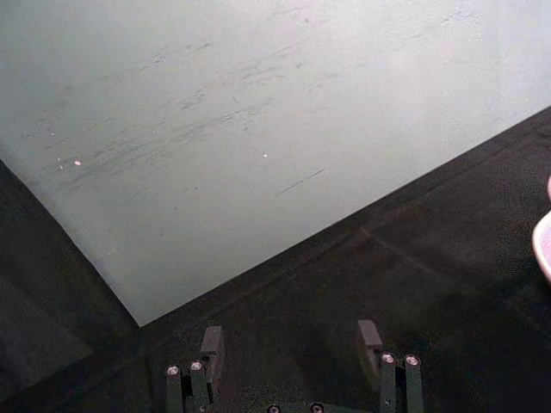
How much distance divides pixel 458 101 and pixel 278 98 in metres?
0.48

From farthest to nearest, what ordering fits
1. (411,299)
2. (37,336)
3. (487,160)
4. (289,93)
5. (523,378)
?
(289,93) > (37,336) > (487,160) > (411,299) > (523,378)

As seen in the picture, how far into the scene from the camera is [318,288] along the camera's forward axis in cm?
36.6

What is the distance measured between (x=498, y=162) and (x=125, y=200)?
626 mm

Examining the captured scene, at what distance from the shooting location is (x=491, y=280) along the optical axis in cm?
30.9

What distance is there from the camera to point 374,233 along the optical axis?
0.41 metres

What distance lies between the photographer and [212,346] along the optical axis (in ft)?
0.55

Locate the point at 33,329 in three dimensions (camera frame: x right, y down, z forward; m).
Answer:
(-0.403, 0.213, 0.556)

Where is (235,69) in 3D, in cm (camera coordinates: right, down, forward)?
(-7.9, -25.3, 64.7)

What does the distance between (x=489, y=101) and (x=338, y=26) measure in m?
0.49

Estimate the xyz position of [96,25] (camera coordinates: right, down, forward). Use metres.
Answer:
(-0.297, -0.290, 0.553)

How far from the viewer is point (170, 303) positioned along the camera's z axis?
756 millimetres

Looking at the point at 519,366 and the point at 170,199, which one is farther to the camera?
the point at 170,199

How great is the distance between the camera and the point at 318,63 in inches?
27.43

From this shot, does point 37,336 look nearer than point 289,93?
Yes

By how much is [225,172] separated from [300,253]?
1.100 ft

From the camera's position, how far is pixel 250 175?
2.376ft

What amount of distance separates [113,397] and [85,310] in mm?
341

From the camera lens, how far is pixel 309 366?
0.29 m

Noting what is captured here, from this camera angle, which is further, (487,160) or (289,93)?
(289,93)

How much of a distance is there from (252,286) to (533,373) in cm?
26.9

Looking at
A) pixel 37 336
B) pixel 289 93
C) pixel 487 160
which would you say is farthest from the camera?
pixel 289 93

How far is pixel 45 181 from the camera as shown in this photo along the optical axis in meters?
0.60
